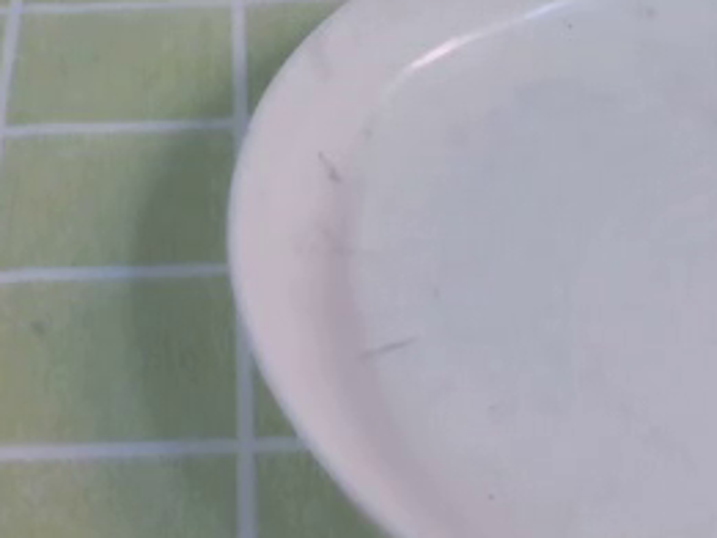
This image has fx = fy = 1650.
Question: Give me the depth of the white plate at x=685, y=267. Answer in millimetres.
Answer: About 294 millimetres.

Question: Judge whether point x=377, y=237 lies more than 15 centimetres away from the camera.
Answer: Yes.

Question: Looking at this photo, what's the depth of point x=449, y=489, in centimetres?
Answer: About 26.1 centimetres.

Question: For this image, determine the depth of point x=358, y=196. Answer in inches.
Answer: About 12.1 inches.

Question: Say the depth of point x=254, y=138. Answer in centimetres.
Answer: About 29.4 centimetres.

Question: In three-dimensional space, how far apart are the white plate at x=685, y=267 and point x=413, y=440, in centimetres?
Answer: About 6.2 centimetres.

